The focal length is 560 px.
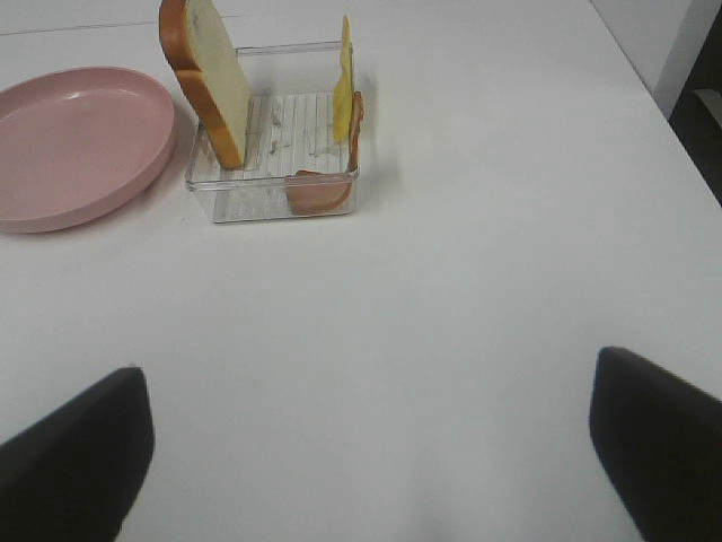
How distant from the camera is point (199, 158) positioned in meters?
0.46

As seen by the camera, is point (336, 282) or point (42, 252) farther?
point (42, 252)

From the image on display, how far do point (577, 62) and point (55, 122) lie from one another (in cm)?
51.6

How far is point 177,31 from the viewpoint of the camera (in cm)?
41.2

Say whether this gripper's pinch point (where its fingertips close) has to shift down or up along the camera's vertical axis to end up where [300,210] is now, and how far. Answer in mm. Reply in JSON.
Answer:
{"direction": "up", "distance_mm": 63}

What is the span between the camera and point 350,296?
40.5cm

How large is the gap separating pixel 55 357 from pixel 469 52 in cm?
47.5

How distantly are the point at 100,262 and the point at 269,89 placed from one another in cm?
24.1

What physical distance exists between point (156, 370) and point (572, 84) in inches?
17.82

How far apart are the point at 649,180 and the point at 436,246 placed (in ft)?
0.62

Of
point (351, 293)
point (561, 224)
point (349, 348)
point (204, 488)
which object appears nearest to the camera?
point (204, 488)

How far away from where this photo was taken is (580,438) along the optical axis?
33.1cm

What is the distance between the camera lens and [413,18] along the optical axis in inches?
25.41

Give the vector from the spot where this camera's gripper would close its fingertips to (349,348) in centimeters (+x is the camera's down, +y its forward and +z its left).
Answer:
(3.4, 25.7, 0.8)

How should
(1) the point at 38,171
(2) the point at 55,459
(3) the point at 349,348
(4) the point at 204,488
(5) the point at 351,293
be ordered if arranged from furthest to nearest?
1. (1) the point at 38,171
2. (5) the point at 351,293
3. (3) the point at 349,348
4. (4) the point at 204,488
5. (2) the point at 55,459

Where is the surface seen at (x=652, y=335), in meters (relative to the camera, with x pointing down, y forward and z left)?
(0.056, 0.372, -0.191)

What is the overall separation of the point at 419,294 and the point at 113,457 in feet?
1.02

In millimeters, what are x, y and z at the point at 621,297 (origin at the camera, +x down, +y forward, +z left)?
(33, 392, -180)

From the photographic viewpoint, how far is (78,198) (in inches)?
18.89

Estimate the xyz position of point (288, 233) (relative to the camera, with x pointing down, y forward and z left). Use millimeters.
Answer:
(-14, 448, 58)

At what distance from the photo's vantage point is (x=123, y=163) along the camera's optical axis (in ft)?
1.66

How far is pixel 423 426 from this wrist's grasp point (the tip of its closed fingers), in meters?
0.24

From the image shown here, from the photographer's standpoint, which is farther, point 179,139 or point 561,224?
point 179,139

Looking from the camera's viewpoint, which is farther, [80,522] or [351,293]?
[351,293]

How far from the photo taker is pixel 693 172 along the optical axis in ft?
1.53

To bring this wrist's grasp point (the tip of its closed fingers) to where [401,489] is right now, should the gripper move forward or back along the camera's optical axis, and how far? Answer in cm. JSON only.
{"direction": "forward", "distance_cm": 19.8}

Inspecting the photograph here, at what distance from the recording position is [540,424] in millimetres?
338
